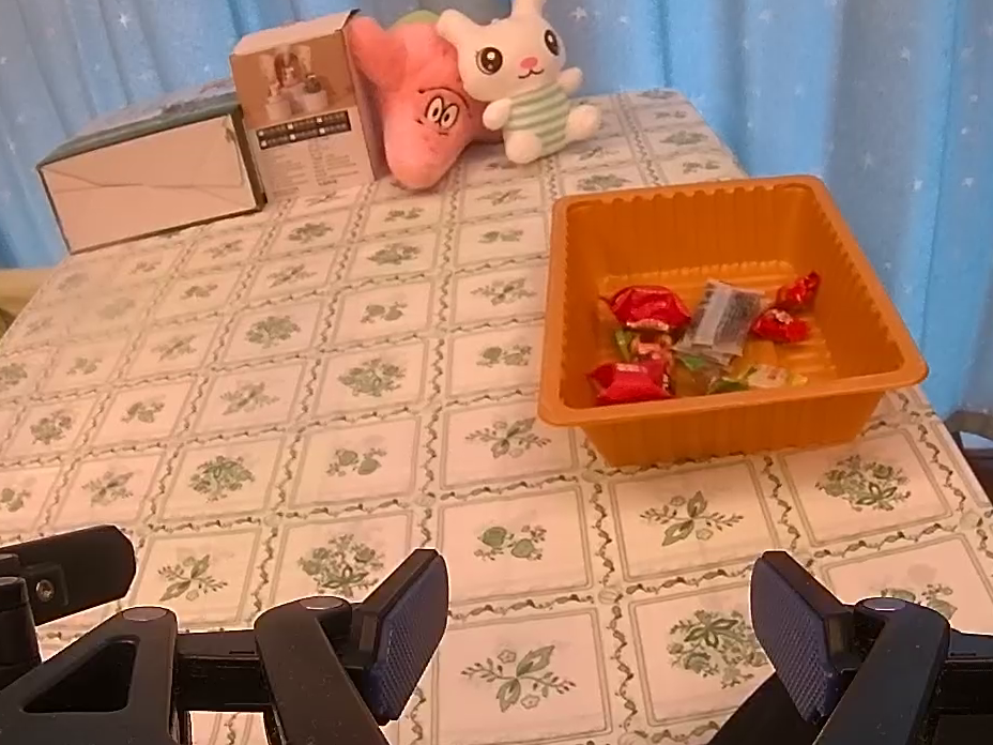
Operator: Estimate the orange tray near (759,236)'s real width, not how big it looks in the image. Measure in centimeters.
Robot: 21.6 cm
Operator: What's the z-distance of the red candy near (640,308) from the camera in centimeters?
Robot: 55.9 cm
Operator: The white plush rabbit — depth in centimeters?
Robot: 79.6 cm
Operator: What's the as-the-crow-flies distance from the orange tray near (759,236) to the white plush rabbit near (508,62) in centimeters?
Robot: 34.8 cm
